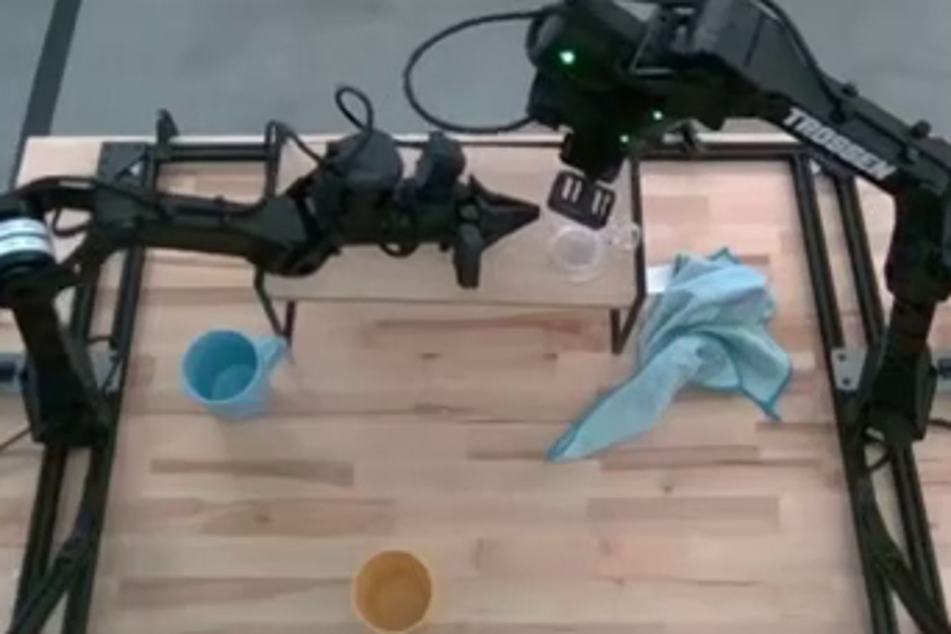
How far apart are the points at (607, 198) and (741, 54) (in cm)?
19.2
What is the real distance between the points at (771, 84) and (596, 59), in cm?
12.8
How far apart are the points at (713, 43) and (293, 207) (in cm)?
42.5
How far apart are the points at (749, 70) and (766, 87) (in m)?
0.02
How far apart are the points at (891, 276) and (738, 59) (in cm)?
25.3
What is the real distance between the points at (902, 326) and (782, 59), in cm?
32.5
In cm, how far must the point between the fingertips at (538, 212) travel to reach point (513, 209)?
3.3
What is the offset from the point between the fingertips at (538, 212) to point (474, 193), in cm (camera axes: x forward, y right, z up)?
-1.5, -6.7, 1.9
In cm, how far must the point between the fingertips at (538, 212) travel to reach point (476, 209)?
7.7
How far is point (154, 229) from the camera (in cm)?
73.6
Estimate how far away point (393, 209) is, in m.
0.87
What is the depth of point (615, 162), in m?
0.79
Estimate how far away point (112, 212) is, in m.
0.71
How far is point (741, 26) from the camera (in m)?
0.61
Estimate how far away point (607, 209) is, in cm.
76.4
